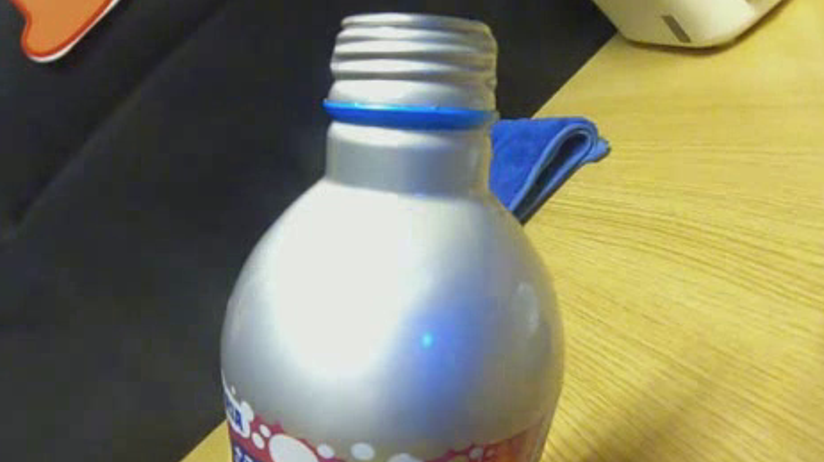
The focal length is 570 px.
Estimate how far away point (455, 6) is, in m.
0.488
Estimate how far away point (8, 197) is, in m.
0.438
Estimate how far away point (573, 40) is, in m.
0.514
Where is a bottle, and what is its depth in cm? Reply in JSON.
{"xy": [389, 345], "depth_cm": 8.0}
